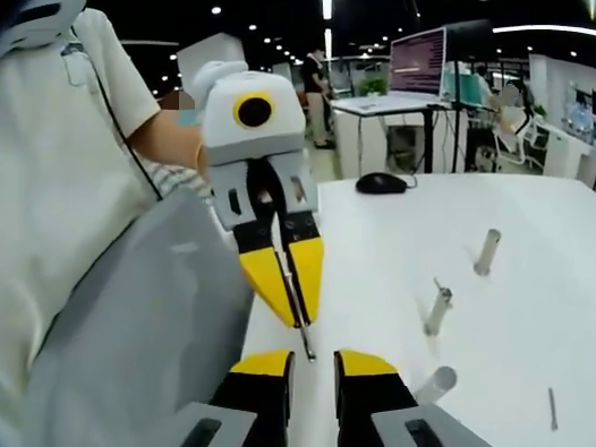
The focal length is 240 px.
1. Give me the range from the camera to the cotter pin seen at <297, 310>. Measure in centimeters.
roughly 12.1 centimeters
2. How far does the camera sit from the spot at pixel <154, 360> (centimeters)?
roughly 18.0 centimeters
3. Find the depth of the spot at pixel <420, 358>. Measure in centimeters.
roughly 18.6 centimeters
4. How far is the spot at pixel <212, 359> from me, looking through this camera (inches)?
roughly 9.2 inches
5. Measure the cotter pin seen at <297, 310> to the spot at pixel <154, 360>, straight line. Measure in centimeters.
roughly 17.9 centimeters
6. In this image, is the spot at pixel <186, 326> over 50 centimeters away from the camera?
no
